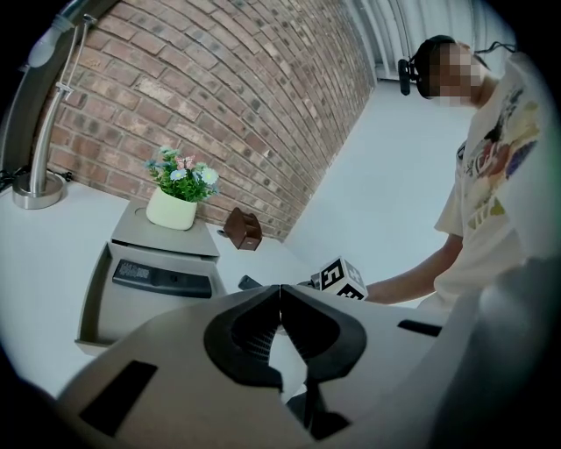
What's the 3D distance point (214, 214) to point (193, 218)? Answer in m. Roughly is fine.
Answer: 0.23
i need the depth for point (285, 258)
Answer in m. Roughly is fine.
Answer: 0.71
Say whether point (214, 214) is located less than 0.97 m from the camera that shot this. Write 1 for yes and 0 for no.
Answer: 1
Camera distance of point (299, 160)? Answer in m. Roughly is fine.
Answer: 0.71
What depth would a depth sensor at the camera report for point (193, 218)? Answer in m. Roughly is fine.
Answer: 0.33
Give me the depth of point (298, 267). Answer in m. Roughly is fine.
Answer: 0.68
